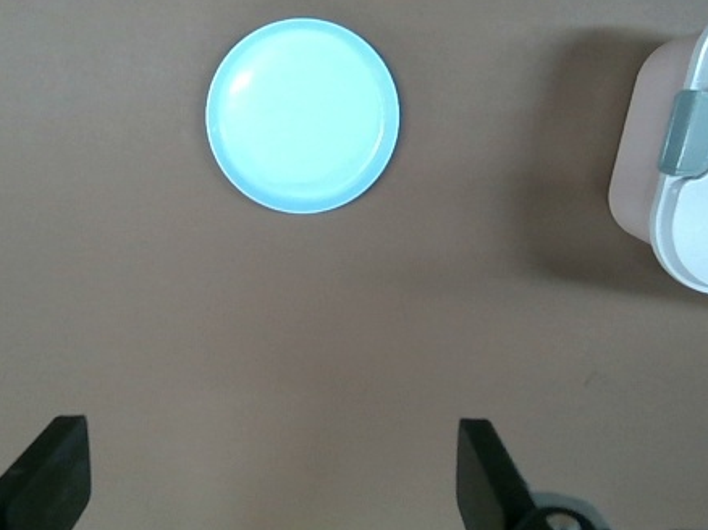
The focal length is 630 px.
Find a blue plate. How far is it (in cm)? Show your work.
Pixel: (301, 118)
Edges: (303, 18), (303, 214)
Apparent size = 214 - 18 = 196 px
Actual size ≈ 18.7 cm
Distance = focal length · actual size / apparent size = 630 · 18.7 / 196 = 60.1 cm
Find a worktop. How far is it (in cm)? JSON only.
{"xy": [34, 309], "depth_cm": 65.5}
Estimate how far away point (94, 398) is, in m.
0.672
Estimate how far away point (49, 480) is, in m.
0.129
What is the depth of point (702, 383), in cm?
67.2
